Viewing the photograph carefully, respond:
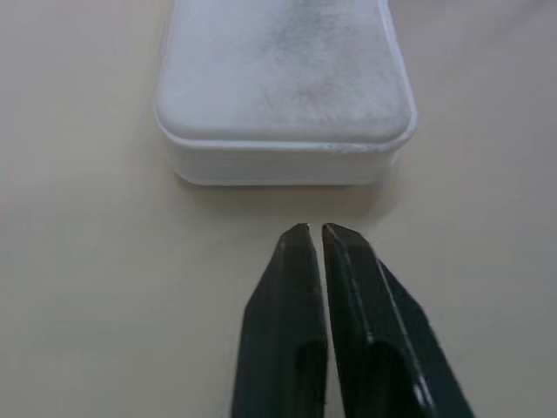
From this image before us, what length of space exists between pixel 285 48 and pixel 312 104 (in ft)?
0.083

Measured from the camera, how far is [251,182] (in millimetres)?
122

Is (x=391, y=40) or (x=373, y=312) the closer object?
(x=373, y=312)

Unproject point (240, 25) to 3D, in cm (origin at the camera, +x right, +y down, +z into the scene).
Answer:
(-1.3, -6.5, 12.0)

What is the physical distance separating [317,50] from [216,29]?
0.119 ft

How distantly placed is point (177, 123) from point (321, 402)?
0.084 meters

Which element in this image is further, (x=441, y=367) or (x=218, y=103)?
(x=218, y=103)

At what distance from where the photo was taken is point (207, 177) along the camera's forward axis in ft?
0.395

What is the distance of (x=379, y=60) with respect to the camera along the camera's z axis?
0.379ft

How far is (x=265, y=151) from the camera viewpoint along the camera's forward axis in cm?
10.6

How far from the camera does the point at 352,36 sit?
0.119m

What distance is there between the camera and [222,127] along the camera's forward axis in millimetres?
104

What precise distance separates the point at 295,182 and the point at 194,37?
6.1 centimetres

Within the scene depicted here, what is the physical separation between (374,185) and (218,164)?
6.3 cm

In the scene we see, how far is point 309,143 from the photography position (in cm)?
10.5

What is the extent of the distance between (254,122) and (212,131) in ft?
0.042

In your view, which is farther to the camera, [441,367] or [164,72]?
[164,72]

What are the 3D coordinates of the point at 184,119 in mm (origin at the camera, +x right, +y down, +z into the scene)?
(-29, -28, 105)

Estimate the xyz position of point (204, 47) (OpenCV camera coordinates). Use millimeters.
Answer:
(-25, -55, 116)

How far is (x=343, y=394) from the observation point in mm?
71

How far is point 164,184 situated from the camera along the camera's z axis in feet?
0.438
